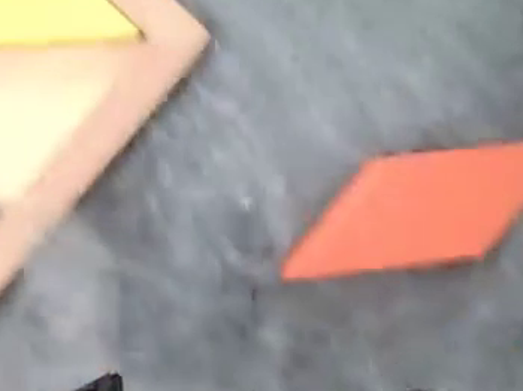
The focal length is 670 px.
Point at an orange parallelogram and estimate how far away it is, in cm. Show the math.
Pixel: (431, 205)
Endpoints: (422, 150), (435, 264)
Size in the image = √((435 − 422)² + (264 − 150)²) = 115 px
True size ≈ 2.7 cm
Distance from the camera = focal length × true size / size in the image = 670 × 2.7 / 115 = 15.7 cm
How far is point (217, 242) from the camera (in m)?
0.162
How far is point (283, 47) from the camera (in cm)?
15.6
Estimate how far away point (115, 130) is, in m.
0.149
